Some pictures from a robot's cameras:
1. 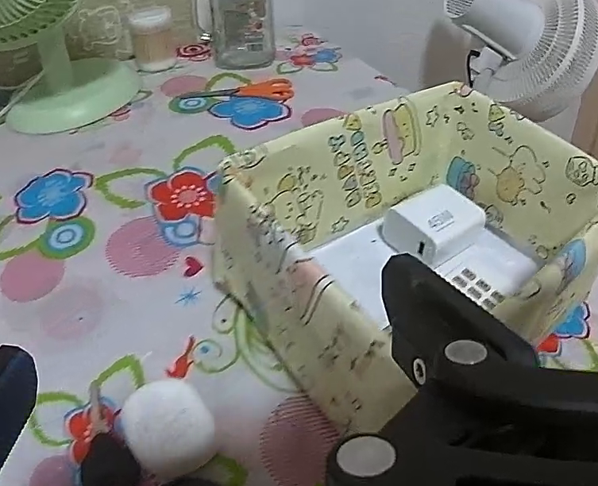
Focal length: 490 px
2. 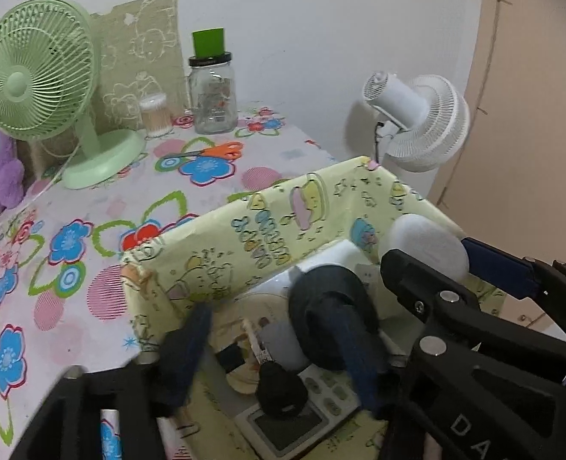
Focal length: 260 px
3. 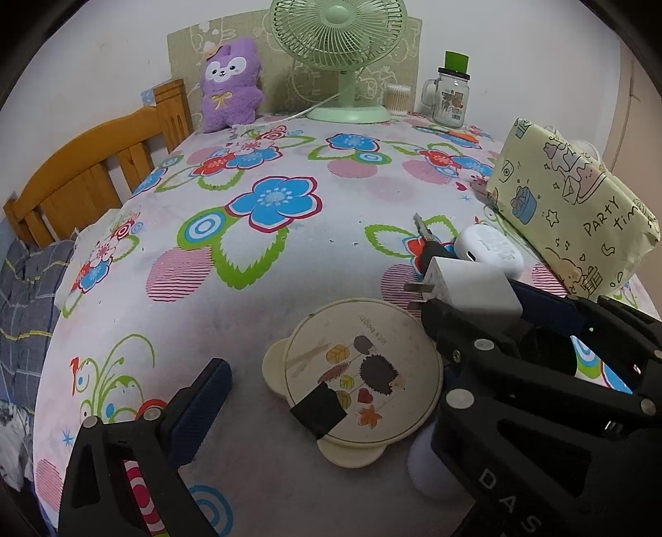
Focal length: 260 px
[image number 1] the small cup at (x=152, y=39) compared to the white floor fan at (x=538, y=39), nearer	the small cup
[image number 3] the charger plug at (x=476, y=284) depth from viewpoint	113mm
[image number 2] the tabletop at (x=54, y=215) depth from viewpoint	289mm
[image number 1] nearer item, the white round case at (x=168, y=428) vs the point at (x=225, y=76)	the white round case at (x=168, y=428)
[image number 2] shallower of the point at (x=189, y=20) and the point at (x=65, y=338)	the point at (x=65, y=338)
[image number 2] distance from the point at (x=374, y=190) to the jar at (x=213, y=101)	317mm
